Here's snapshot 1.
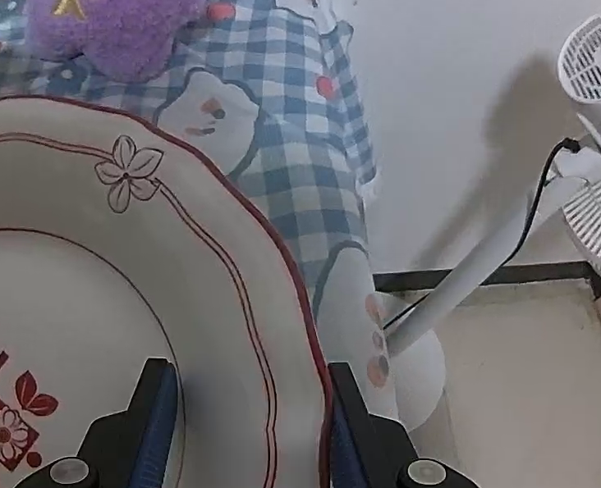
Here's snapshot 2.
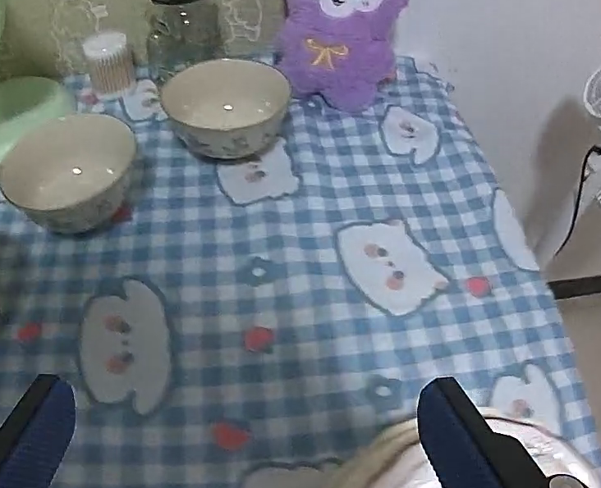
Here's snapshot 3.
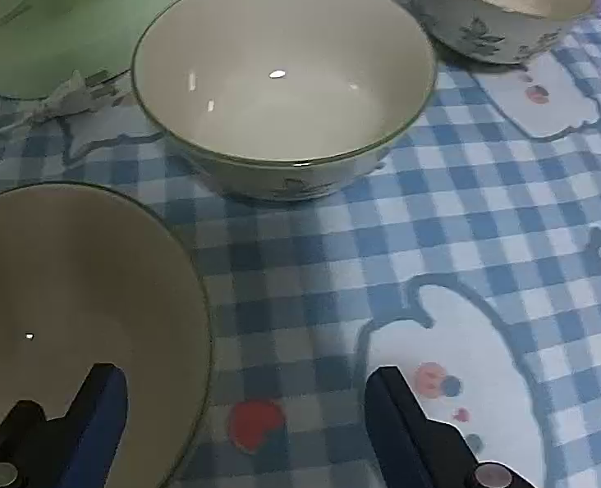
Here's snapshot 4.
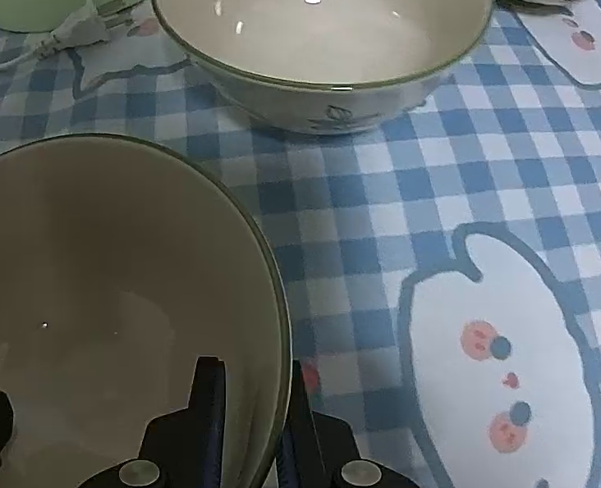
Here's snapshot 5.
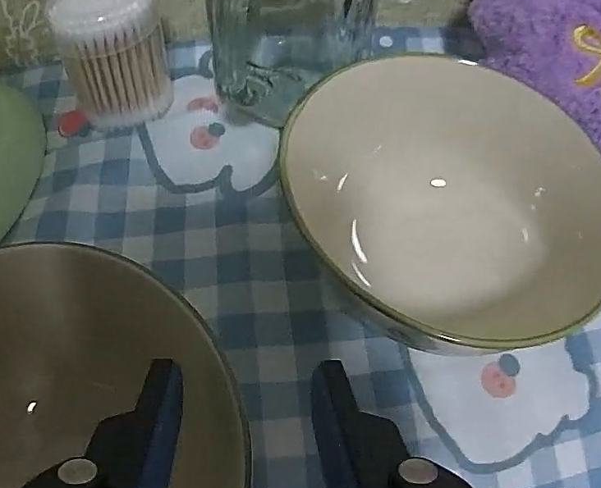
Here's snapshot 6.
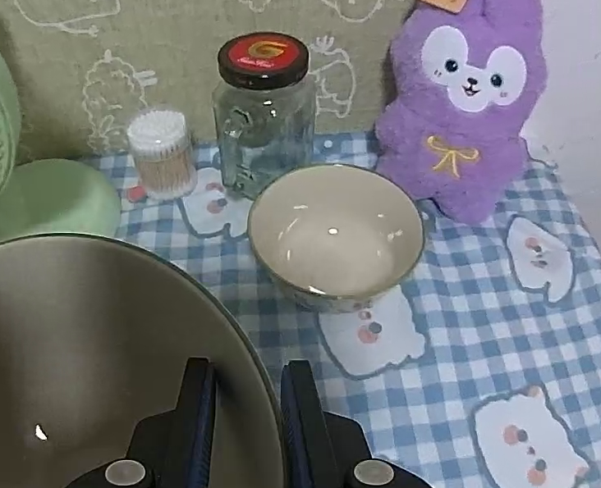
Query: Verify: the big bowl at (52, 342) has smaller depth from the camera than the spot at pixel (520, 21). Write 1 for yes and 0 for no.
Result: 1
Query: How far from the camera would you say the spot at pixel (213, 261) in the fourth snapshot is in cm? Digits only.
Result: 12.5
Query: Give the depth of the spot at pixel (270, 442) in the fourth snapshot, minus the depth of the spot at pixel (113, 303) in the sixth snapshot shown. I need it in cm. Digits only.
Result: -4.0
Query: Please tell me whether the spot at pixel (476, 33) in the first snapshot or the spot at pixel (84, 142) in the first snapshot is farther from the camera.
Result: spot at pixel (476, 33) in the first snapshot
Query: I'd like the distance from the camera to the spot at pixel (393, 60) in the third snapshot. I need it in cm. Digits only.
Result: 21.6
